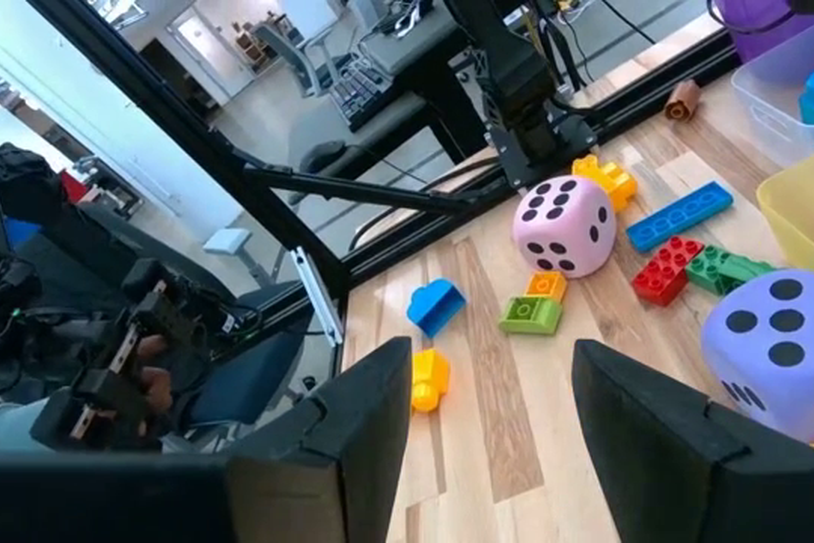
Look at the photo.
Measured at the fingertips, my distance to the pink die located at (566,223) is 381 mm.
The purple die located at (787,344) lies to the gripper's right.
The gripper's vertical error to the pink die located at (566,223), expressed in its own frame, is 64 mm down.
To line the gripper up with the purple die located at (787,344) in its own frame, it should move 181 mm to the right and 79 mm down.
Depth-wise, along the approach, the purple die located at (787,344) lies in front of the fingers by 149 mm.
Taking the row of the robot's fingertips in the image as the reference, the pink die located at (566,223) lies above it.
